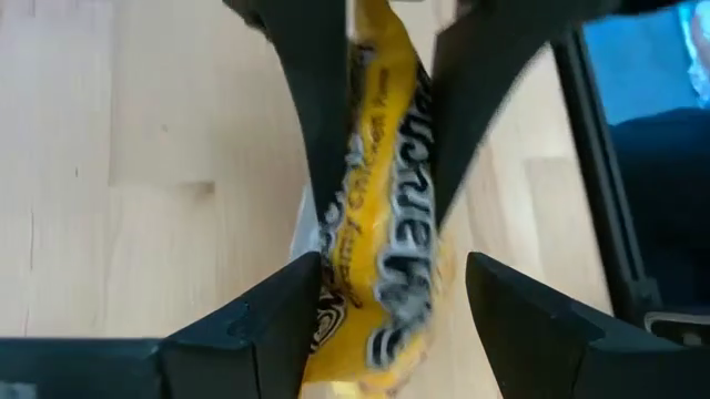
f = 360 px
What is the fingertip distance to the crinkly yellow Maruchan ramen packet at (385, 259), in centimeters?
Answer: 1.4 cm
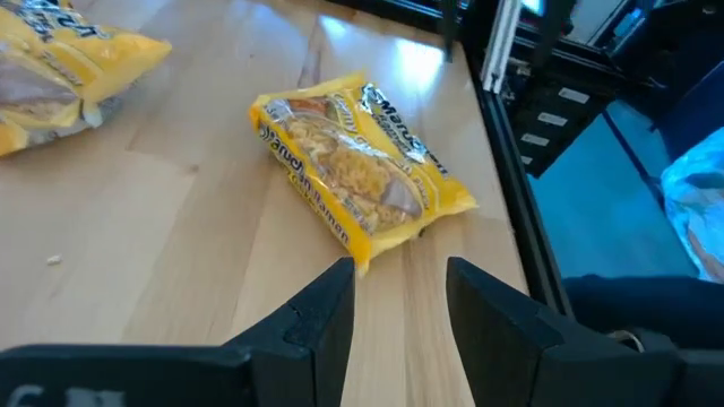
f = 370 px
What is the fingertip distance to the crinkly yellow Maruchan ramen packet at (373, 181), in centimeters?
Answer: 12.0 cm
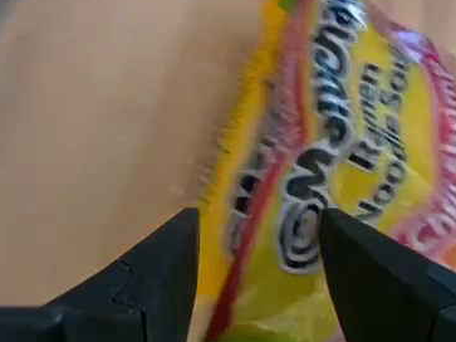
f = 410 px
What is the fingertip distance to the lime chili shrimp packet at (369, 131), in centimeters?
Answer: 4.7 cm
